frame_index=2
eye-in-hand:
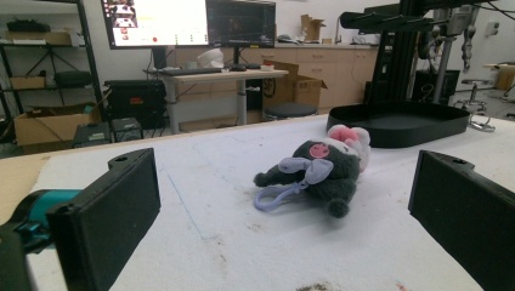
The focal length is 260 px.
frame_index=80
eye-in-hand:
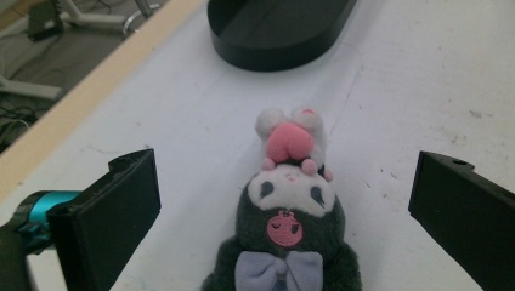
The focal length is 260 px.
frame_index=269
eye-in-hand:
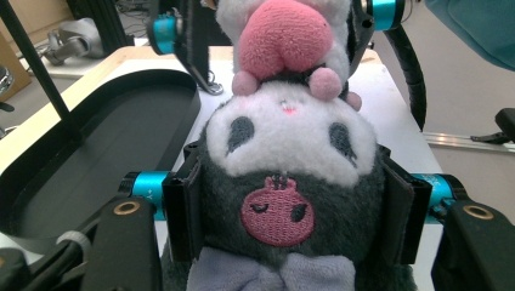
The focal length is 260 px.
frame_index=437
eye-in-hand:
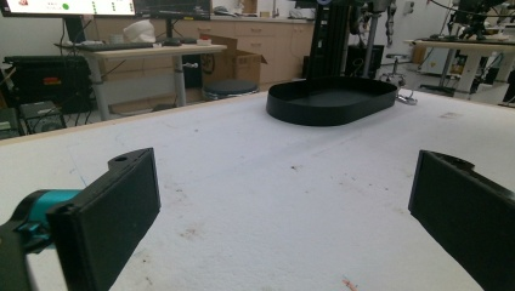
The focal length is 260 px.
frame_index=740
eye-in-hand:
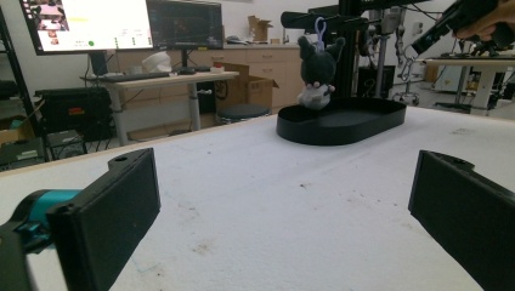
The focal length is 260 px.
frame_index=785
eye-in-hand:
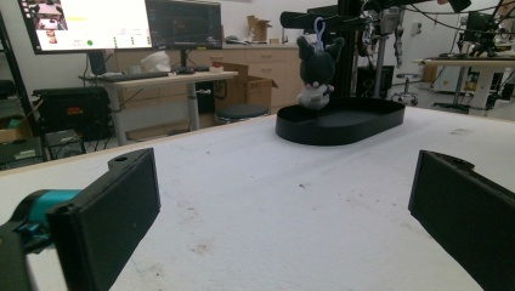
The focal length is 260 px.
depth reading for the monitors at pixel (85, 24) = 1.40 m.
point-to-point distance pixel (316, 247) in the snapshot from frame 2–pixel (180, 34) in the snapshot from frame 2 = 1.74 m.
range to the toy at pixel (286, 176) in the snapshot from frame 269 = 0.06 m.
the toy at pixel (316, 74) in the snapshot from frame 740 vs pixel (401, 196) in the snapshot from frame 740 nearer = Pixel (401, 196) in the snapshot from frame 740.
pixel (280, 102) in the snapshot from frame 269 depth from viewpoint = 0.07 m.
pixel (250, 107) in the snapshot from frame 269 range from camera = 0.07 m.
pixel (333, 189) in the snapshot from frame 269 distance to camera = 0.06 m.
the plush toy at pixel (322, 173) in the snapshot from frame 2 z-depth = 0.22 m.
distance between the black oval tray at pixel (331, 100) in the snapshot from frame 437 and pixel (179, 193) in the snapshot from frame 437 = 0.39 m.
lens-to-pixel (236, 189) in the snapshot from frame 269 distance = 0.06 m.
